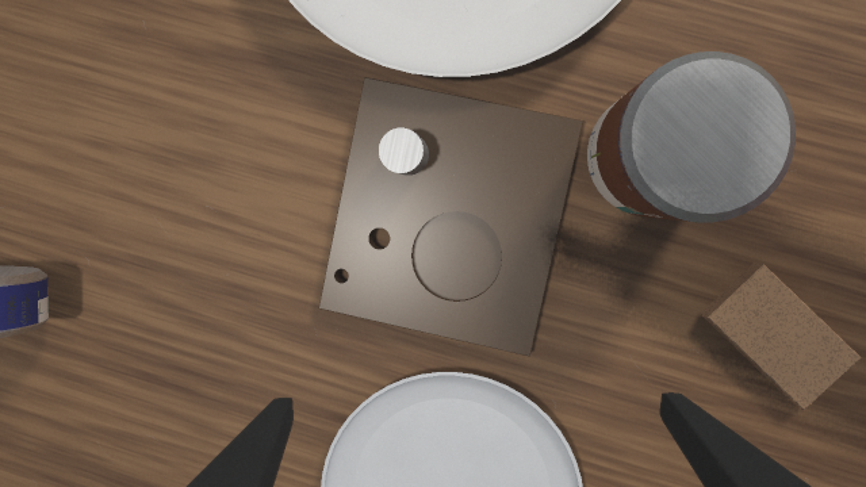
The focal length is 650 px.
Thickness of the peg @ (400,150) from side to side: 2.5 centimetres
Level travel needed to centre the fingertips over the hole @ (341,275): 9.0 centimetres
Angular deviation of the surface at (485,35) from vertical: 61 degrees
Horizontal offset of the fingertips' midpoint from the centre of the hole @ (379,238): 6.7 centimetres
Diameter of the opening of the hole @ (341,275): 0.9 centimetres
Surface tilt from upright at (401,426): 90 degrees
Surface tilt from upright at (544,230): 90 degrees
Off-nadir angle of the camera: 6 degrees
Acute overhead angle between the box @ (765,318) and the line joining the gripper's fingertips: 44 degrees
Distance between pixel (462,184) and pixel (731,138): 15.5 centimetres
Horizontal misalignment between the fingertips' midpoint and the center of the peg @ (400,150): 7.8 centimetres
